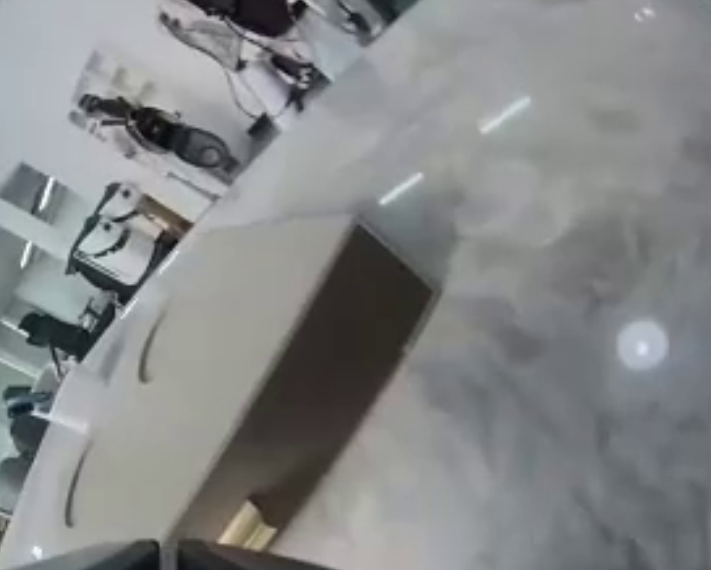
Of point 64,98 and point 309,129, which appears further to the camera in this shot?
point 64,98

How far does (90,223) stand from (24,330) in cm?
138.4

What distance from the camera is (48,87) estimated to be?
3.115m

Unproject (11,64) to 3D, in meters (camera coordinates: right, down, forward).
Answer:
(-3.195, -2.554, 2.848)

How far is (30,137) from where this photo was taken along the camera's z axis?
343.0 cm

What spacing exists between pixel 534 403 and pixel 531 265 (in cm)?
6.2

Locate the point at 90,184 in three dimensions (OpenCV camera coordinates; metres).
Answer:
(-3.001, -1.348, 3.967)

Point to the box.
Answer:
(231, 346)

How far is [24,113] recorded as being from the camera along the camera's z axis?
3232 millimetres

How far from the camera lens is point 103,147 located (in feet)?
12.085

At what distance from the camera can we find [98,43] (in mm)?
2977

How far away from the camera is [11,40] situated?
2696 millimetres

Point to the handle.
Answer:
[241, 524]

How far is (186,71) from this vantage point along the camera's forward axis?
11.090 feet

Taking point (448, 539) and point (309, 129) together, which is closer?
point (448, 539)

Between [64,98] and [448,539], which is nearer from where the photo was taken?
[448,539]

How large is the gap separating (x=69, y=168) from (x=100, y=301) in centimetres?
187.4

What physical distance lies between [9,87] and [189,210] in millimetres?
2496

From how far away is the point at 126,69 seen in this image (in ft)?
10.521
